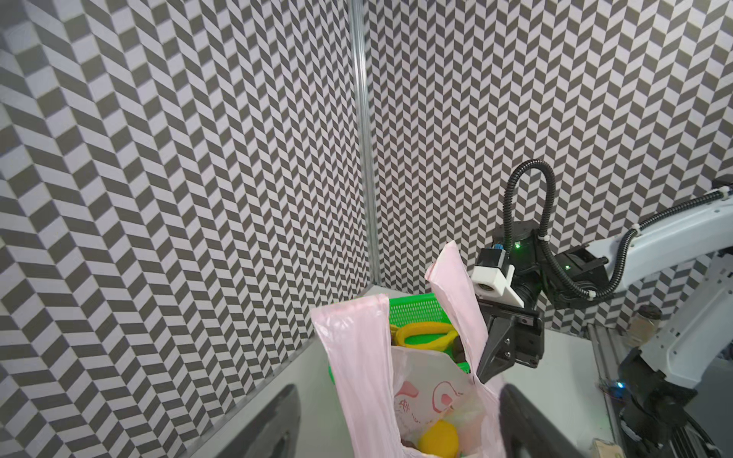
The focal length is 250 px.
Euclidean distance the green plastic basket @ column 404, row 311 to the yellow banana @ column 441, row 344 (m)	0.130
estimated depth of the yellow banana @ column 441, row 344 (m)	0.654
